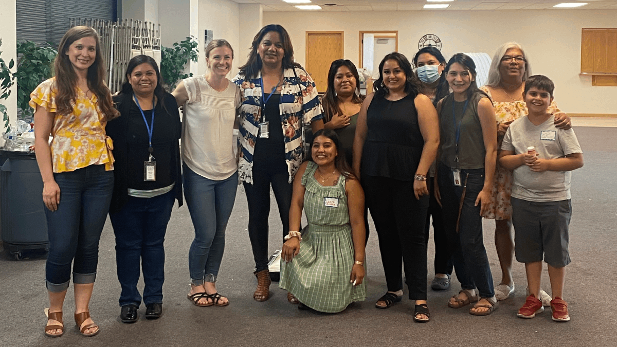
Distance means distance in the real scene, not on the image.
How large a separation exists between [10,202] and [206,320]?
1.96 m

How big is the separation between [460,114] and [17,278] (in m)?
2.86

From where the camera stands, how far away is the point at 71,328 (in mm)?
2910

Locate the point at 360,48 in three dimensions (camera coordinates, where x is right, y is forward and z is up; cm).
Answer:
(159, 1802, 382)

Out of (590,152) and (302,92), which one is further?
(590,152)

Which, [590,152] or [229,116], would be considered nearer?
[229,116]

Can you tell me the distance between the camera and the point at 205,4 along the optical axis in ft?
43.9

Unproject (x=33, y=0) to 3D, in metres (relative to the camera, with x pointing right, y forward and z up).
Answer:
(-2.97, 6.39, 1.86)

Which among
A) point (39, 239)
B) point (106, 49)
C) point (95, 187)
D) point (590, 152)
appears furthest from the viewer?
point (590, 152)

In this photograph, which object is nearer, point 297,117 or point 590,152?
point 297,117

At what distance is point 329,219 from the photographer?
3266 mm

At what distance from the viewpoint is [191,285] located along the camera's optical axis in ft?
11.3

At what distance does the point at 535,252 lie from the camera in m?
3.12

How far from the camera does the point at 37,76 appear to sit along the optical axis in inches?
177

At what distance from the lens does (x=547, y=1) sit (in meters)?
15.0

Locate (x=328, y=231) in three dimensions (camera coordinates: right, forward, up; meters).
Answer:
(0.11, 3.29, -0.32)

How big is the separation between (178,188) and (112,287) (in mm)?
926

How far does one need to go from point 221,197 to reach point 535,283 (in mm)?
1749

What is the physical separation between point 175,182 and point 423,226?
1311mm

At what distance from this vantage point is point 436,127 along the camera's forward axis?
3012 millimetres

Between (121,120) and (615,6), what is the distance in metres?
16.9

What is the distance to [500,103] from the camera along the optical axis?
3.25 meters

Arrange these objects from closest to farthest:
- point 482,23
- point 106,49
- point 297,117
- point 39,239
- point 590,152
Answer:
point 297,117 → point 39,239 → point 106,49 → point 590,152 → point 482,23
